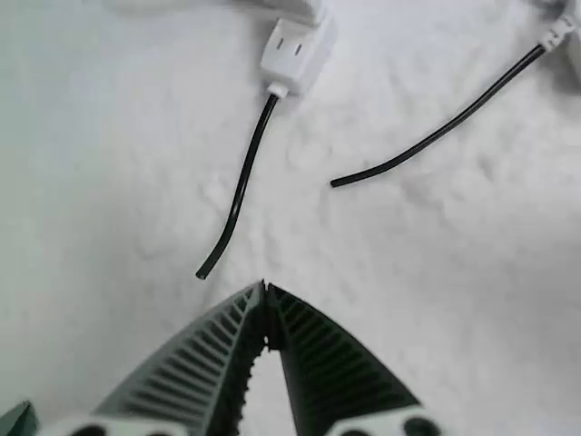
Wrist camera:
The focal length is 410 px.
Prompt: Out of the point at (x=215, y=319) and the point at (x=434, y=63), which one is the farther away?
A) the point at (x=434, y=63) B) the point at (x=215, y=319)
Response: A)

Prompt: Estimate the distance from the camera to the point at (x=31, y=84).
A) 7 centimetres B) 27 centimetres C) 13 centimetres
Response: B)

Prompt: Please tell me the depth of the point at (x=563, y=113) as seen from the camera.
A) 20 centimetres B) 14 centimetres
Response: A)

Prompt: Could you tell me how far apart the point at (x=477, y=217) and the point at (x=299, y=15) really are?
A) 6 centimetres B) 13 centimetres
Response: B)

